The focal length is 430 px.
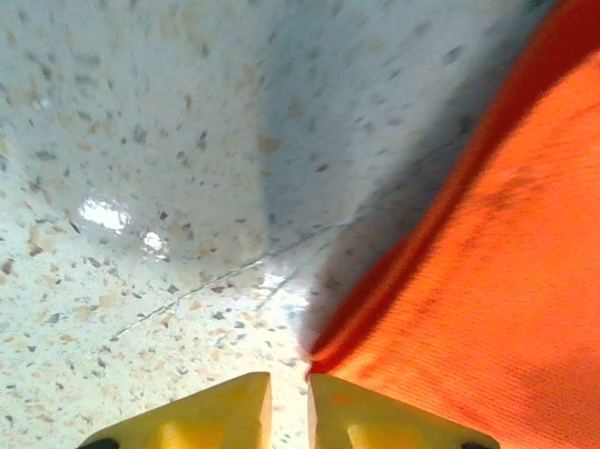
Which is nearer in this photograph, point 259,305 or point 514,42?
point 514,42

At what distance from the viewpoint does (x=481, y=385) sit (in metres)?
0.12

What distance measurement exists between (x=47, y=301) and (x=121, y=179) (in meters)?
0.04

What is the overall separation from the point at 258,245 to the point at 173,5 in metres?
0.06

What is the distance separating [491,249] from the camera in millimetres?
105

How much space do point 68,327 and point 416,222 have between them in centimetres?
9.4

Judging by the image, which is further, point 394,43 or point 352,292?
point 352,292

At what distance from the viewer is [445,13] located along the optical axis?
3.54 inches

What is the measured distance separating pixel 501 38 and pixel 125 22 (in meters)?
0.08

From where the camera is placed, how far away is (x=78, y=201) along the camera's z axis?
0.10 metres

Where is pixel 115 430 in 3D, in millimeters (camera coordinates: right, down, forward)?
(-28, 32, 64)

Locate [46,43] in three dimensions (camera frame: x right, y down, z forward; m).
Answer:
(-0.051, -0.036, 0.085)

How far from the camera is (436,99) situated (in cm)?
9.7

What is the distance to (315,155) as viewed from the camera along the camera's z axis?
9.9 cm

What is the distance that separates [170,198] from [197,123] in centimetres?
1.9

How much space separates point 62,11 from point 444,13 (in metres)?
0.08

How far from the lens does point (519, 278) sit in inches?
4.27

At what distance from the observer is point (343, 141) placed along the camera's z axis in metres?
0.10

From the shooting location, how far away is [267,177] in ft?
0.33

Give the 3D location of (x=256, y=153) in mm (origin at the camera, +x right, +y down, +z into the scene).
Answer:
(-10, -16, 98)

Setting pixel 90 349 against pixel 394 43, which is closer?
pixel 394 43
